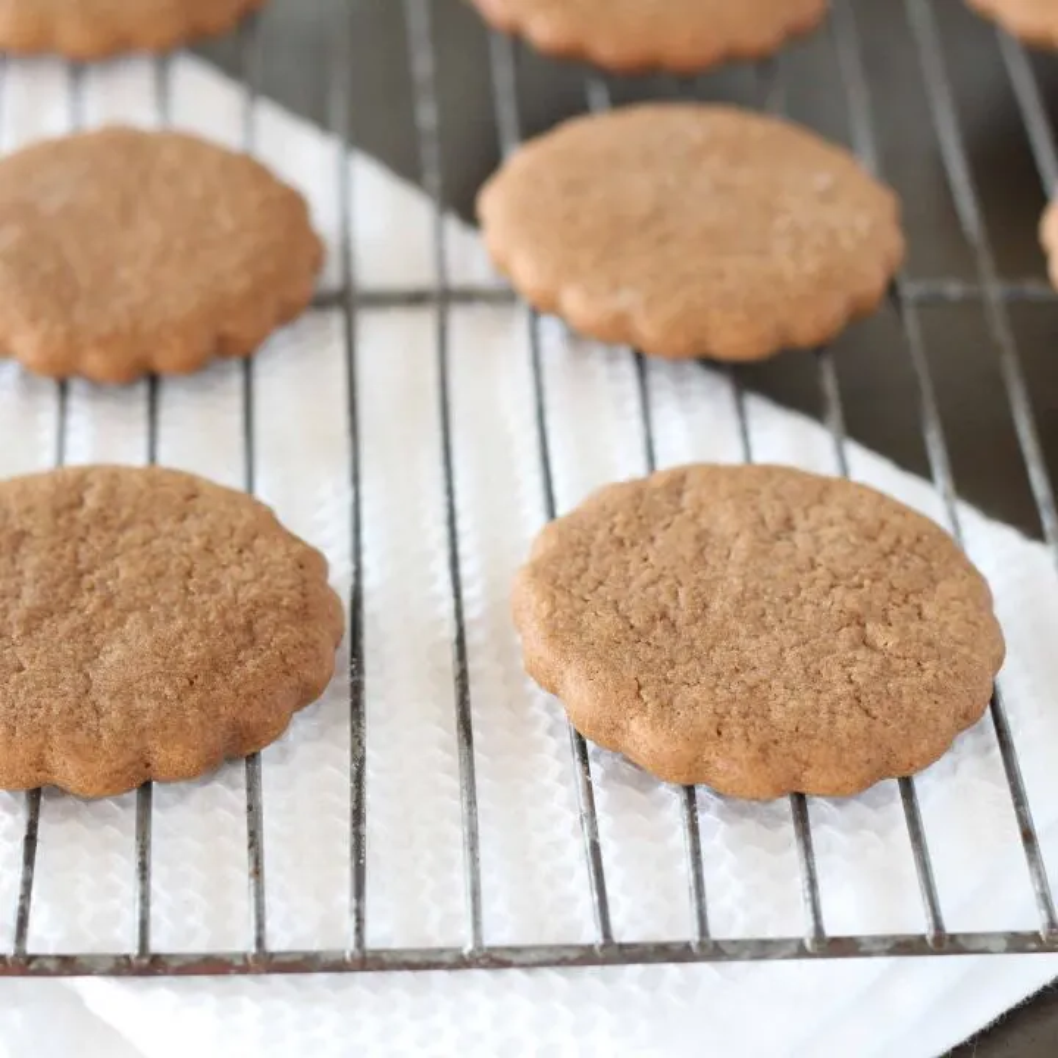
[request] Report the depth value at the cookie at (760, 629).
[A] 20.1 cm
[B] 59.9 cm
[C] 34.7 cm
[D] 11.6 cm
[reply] C
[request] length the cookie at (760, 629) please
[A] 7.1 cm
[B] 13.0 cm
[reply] A
